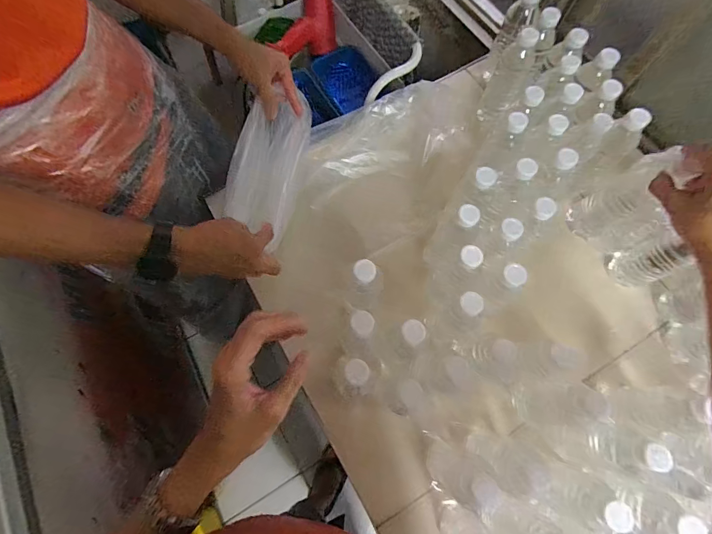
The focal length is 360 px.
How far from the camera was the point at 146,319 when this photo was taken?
35.67 inches

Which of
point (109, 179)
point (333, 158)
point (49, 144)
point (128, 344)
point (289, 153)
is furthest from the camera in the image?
point (128, 344)

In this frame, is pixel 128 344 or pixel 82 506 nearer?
pixel 82 506

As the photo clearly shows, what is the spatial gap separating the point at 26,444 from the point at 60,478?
7.5 cm

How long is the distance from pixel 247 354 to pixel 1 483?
0.450 meters

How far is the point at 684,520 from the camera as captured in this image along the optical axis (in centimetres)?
36.3

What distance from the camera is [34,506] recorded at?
18.45 inches

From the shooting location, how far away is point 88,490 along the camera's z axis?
0.551 metres

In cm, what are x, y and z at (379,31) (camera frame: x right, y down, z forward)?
(5.1, -52.7, 80.9)

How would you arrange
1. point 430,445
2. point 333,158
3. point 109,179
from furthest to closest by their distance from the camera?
1. point 333,158
2. point 430,445
3. point 109,179

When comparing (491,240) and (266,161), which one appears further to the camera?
(266,161)

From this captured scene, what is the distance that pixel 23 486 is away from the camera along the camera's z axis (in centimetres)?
46.8

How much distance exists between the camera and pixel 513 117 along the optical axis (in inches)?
20.37

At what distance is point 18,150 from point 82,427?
1.545ft

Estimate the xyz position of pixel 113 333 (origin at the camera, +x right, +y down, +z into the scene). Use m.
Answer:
(-0.546, 0.149, 0.801)

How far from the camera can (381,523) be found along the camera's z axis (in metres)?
0.502

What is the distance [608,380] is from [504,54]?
54.7 centimetres

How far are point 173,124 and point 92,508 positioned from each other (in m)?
0.599

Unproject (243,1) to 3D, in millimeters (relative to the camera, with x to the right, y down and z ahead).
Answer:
(-425, -1001, 1349)

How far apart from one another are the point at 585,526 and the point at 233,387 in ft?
1.445

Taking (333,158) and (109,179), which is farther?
(333,158)

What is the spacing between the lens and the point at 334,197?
663mm

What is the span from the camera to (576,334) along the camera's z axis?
0.620 m
